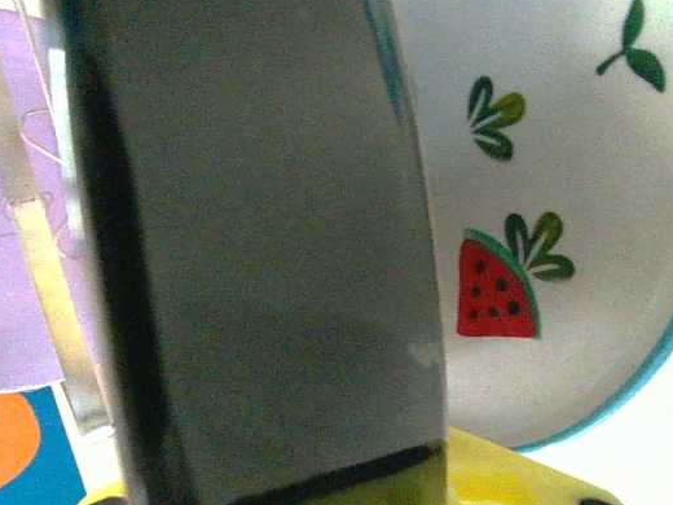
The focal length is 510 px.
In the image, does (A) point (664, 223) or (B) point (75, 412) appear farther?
(B) point (75, 412)

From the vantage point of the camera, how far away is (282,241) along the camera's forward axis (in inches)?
2.43

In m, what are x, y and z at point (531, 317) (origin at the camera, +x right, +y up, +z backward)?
(0.052, -0.017, -0.134)

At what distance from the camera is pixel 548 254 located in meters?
0.13

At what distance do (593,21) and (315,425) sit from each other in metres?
0.10

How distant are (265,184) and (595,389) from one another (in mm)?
103

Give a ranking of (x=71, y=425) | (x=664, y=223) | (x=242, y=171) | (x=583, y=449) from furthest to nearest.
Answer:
(x=71, y=425), (x=583, y=449), (x=664, y=223), (x=242, y=171)

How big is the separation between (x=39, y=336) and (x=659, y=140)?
283 mm

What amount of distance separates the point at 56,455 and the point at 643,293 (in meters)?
0.87

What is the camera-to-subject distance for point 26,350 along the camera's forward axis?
263 millimetres

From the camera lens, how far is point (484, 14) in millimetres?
127

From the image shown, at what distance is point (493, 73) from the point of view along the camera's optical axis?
128mm

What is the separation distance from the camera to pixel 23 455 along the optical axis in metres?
0.74

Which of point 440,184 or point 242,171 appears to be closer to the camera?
point 242,171

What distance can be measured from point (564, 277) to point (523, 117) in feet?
0.13

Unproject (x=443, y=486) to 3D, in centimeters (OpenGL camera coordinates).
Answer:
(1.4, -3.1, -6.8)

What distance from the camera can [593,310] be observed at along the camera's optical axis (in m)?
0.12

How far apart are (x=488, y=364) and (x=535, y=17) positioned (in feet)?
0.31

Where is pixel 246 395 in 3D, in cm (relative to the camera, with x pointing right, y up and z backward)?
(-1.0, -1.7, -5.9)

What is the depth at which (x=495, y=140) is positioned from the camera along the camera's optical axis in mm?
131

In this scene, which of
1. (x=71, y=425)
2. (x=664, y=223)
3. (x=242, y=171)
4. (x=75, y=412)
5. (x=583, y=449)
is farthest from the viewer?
(x=71, y=425)

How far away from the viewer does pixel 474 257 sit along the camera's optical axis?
5.72 inches

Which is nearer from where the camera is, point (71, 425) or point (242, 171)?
point (242, 171)
